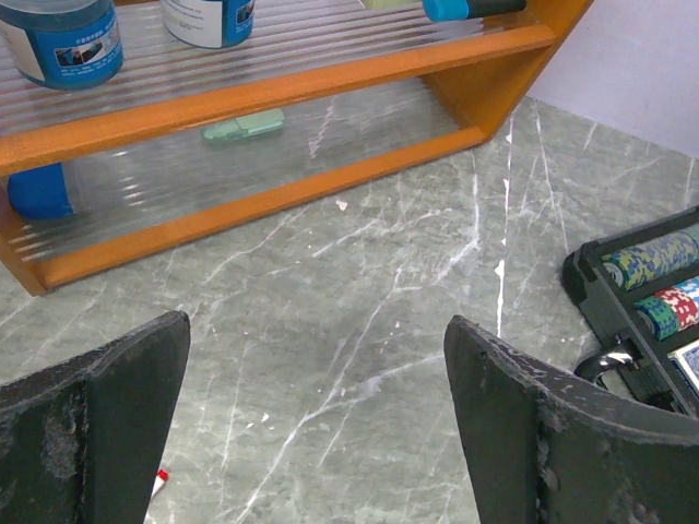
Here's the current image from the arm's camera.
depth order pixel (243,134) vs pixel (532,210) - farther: Pixel (532,210)
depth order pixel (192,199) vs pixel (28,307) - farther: Pixel (192,199)
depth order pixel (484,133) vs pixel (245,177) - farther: Pixel (484,133)
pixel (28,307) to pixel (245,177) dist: 22 centimeters
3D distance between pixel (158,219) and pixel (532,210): 40 centimeters
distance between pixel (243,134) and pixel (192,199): 9 centimeters
